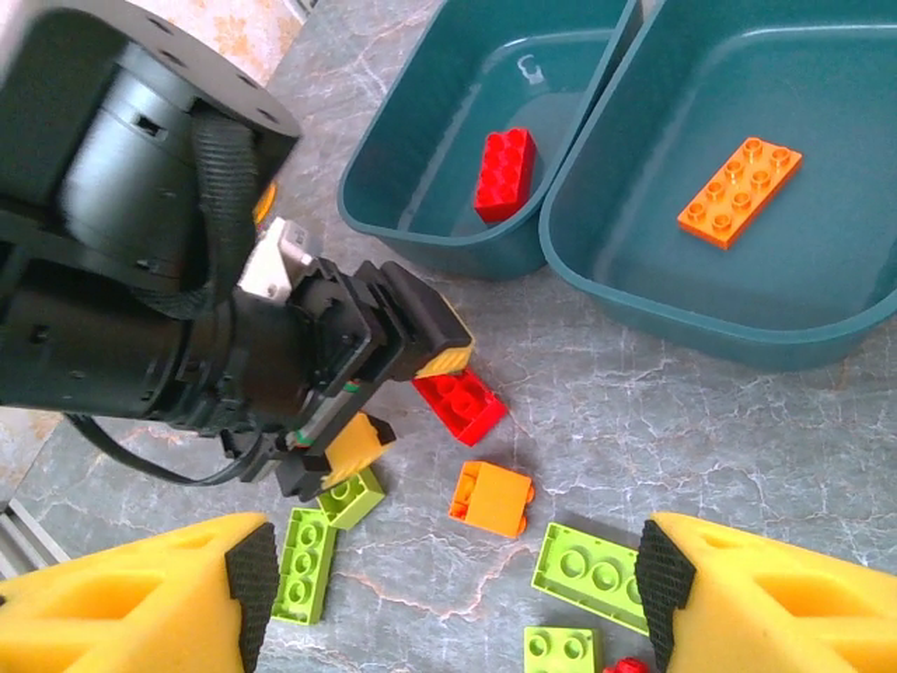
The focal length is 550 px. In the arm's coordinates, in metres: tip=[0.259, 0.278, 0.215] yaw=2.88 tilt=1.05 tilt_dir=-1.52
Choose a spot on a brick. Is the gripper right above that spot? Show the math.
Brick: at (505, 173)
Where the gripper would land: (663, 602)
Gap right in the image ~ -0.050 m
Gap up in the image ~ 0.263 m
Image right, in the arm's axes = (cos(yaw), sin(yaw)) = (cos(2.88), sin(2.88)) = (-0.966, 0.259)
Image up, in the arm's axes = (-sin(yaw), cos(yaw)) = (-0.259, -0.966)
Move = gap right * image right + gap up * image up = -0.050 * (-0.966, 0.259) + 0.263 * (-0.259, -0.966) = (-0.020, -0.267) m
Goal = tip + move = (0.259, 0.278) + (-0.020, -0.267) = (0.239, 0.011) m
Length of the move = sqrt((-0.020)**2 + (-0.267)**2) = 0.268 m
Lined up (within 0.02 m)? 0.268 >= 0.02, so no
